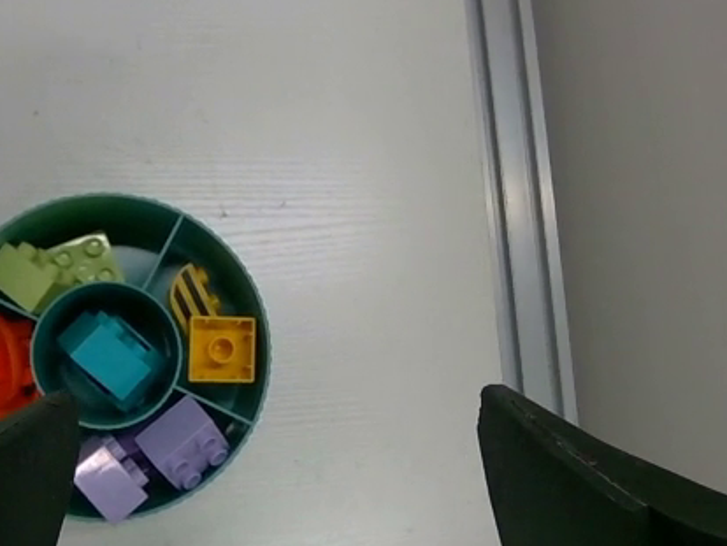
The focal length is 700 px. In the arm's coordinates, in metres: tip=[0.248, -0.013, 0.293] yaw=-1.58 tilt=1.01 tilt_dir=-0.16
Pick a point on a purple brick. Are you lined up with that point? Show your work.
Purple brick: at (183, 441)
Going straight down, the gripper lands at: (204, 401)
Gap right in the image ≈ -0.010 m
Gap up in the image ≈ -0.017 m
Image right, in the arm's axes = (cos(yaw), sin(yaw)) = (cos(-1.58), sin(-1.58)) = (-0.009, -1.000)
Image up, in the arm's axes = (-sin(yaw), cos(yaw)) = (1.000, -0.009)
Move = gap right × image right + gap up × image up = -0.010 × (-0.009, -1.000) + (-0.017) × (1.000, -0.009) = (-0.017, 0.010) m
New position = tip + move = (0.248, -0.013) + (-0.017, 0.010) = (0.231, -0.003) m
Distance to move = √((-0.017)² + 0.010²) = 0.01972 m
Lined up (within 0.02 m)? 0.01972 < 0.02, so yes
